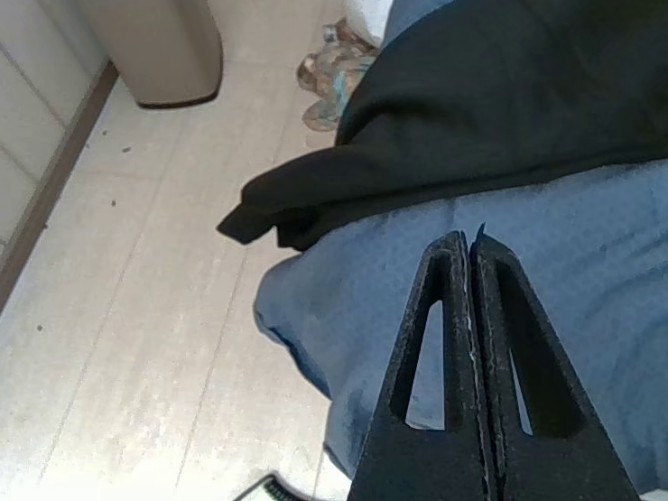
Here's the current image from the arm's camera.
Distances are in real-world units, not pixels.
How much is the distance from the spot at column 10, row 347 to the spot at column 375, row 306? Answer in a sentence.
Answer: Going straight from the spot at column 10, row 347 to the spot at column 375, row 306 covers 0.924 m.
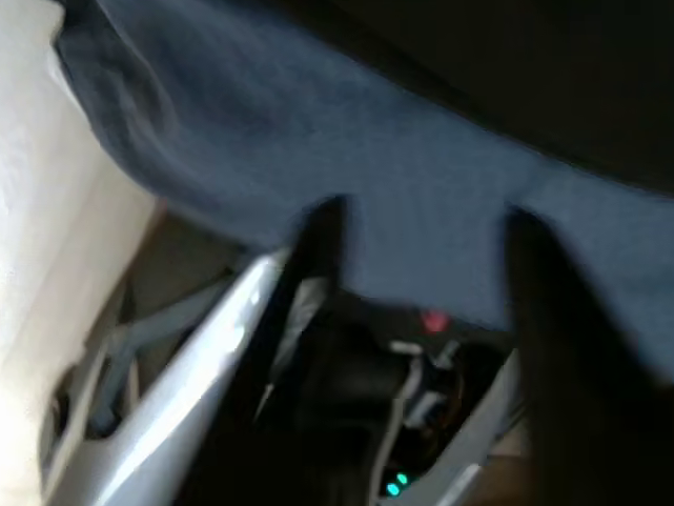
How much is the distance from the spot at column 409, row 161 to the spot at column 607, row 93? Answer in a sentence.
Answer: Going straight from the spot at column 409, row 161 to the spot at column 607, row 93 covers 0.062 m.
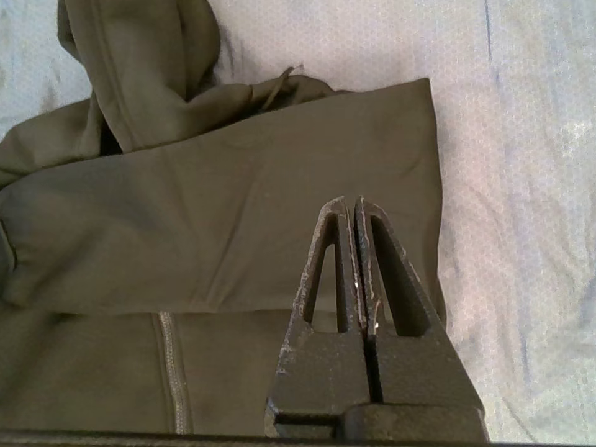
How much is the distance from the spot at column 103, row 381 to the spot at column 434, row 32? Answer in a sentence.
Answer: Going straight from the spot at column 103, row 381 to the spot at column 434, row 32 covers 0.478 m.
